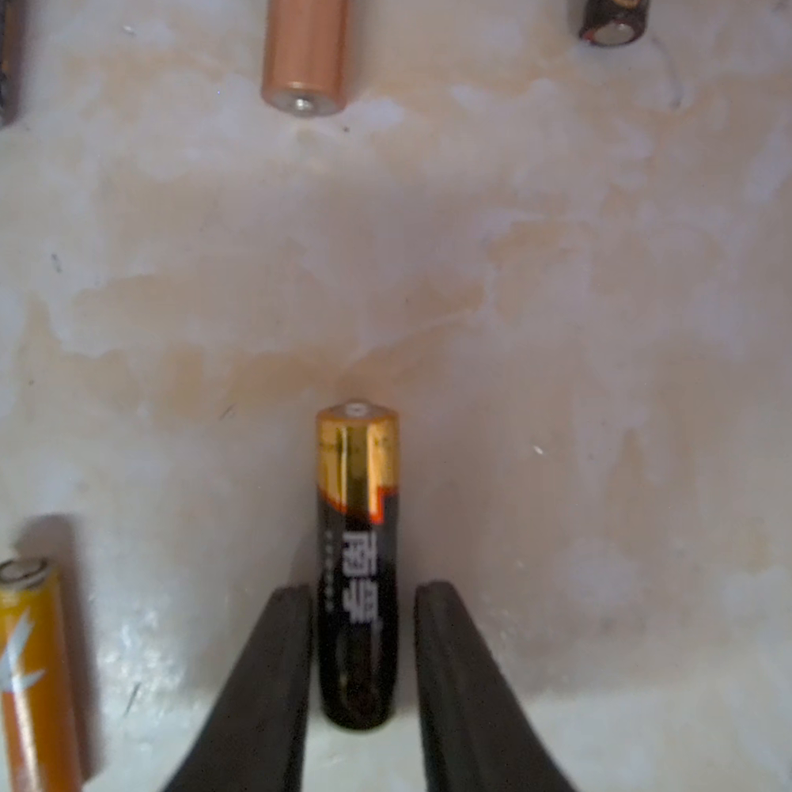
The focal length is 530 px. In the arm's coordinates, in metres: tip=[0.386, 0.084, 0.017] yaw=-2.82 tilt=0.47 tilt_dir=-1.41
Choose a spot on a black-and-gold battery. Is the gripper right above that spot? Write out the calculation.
Black-and-gold battery: pixel (355, 426)
Spot straight below the gripper: (360, 629)
Gap right in the image ≈ -0.002 m
Gap up in the image ≈ 0.035 m
Image right, in the arm's axes = (cos(yaw), sin(yaw)) = (cos(-2.82), sin(-2.82)) = (-0.949, -0.316)
Image up, in the arm's axes = (-sin(yaw), cos(yaw)) = (0.316, -0.949)
Move = gap right · image right + gap up · image up = -0.002 · (-0.949, -0.316) + 0.035 · (0.316, -0.949) = (0.013, -0.033) m
Target = tip + move = (0.386, 0.084) + (0.013, -0.033) = (0.399, 0.051) m
Distance to move = √(0.013² + (-0.033)²) = 0.035 m
Lined up (within 0.02 m)? 0.035 ≥ 0.02, so no
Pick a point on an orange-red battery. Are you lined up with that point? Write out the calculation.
Orange-red battery: pixel (23, 581)
Spot straight below the gripper: (360, 629)
Gap right in the image ≈ -0.056 m
Gap up in the image ≈ 0.011 m
Image right, in the arm's axes = (cos(yaw), sin(yaw)) = (cos(-2.82), sin(-2.82)) = (-0.949, -0.316)
Image up, in the arm's axes = (-sin(yaw), cos(yaw)) = (0.316, -0.949)
Move = gap right · image right + gap up · image up = -0.056 · (-0.949, -0.316) + 0.011 · (0.316, -0.949) = (0.057, 0.007) m
Target = tip + move = (0.386, 0.084) + (0.057, 0.007) = (0.443, 0.091) m
Distance to move = √(0.057² + 0.007²) = 0.057 m
Lined up (within 0.02 m)? 0.057 ≥ 0.02, so no
